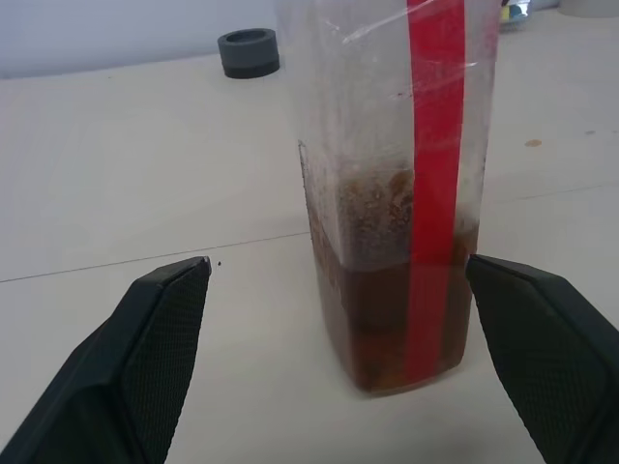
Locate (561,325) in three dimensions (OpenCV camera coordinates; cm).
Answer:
(4.3, 1.6, 6.5)

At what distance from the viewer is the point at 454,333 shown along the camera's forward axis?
4.89 inches

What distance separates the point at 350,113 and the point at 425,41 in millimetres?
22

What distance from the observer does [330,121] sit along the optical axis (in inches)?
3.67

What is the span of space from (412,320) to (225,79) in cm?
38.1

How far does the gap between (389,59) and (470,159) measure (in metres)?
0.03

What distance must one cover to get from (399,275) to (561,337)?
1.92 inches

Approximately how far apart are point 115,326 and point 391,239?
0.228 feet

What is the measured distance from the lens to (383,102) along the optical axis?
0.09 m

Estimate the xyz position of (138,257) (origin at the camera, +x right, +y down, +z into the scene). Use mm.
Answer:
(-95, 14, 211)

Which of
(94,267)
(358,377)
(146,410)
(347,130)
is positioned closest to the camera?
(146,410)

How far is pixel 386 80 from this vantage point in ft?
0.28

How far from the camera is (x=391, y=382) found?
13.0 centimetres

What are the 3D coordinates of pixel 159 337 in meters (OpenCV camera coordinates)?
(-0.027, 0.019, 0.069)

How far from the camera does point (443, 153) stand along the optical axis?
0.313ft

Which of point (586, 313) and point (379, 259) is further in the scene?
point (379, 259)

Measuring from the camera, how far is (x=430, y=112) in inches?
3.54

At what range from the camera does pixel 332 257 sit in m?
0.12

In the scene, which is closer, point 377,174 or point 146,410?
point 146,410

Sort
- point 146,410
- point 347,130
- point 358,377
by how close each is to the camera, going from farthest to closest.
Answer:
point 358,377, point 347,130, point 146,410

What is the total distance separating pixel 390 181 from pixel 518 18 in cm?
48.0

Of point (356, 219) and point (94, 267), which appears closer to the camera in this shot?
point (356, 219)

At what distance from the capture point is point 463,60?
0.280 feet
